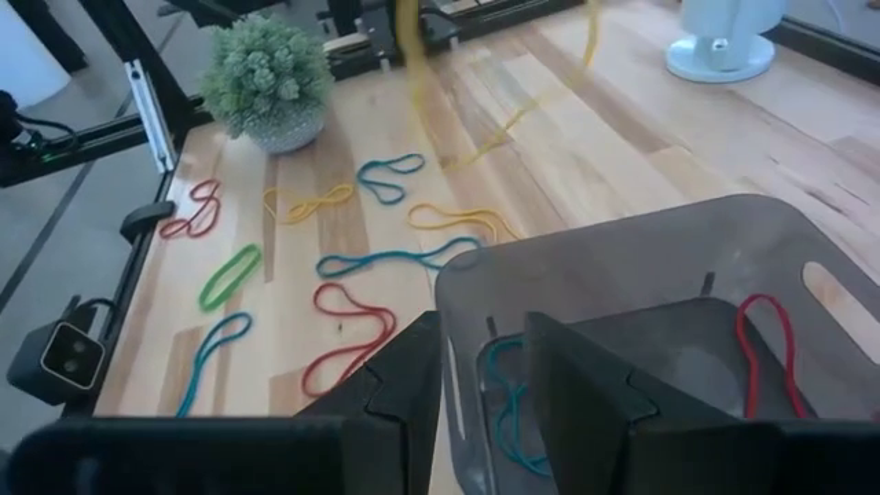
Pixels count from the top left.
the green spiky ball side relative to gripper (left/right): Left
